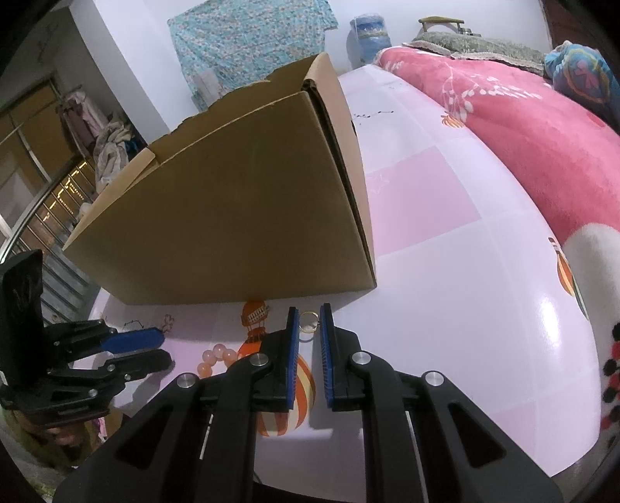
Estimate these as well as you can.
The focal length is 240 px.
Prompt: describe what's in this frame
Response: A gripper reaches over a pink and white table with an open cardboard box and some small ring-like items on it, with another gripper at the left and a bed with a pink cover behind.

Prompt: Judging by depth only, is pixel (x=452, y=255) nearer to the viewer than the point seen at (x=217, y=358)? Write 1 for yes and 0 for no.
Response: 1

Prompt: How much further from the camera does pixel (x=450, y=234) appear to be than pixel (x=441, y=344)? Answer in inches. Number only.
Response: 1.1

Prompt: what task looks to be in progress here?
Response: It looks like small ring-like items are being picked up from the table, maybe to go in the cardboard box.

Prompt: Please compare the box seen at (x=240, y=217) and the table seen at (x=446, y=271) and say which is nearer to the camera.
Response: box

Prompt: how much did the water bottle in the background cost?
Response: Can't tell from the photo.

